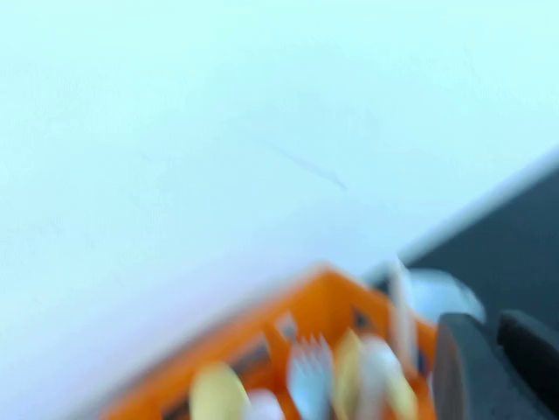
Input: what depth is the holder seen at (323, 293) at
Give it in m.
Output: 0.440m
Input: need distance the spot at pixel (465, 123) to the holder seen at (323, 293)
Give it in m.
Output: 0.307m
Input: camera to the spot at pixel (511, 255) distance pls
Give it in m.
Output: 0.632m
Input: Give the depth of the spot at pixel (65, 118) relative to the camera. Give it in m.
Output: 0.334m
Input: Farther one, the spot at pixel (385, 156) or the spot at pixel (456, 374)?
Output: the spot at pixel (385, 156)
Input: Please report the distance between the lens and the spot at pixel (44, 90). Give it in m.
Output: 0.321m
Input: Estimate the true distance between the spot at pixel (468, 68) and the spot at pixel (65, 118). Give it in m.
Output: 0.431m
Input: What's the depth of the spot at pixel (468, 68) in this frame? Give it in m.
Output: 0.579m
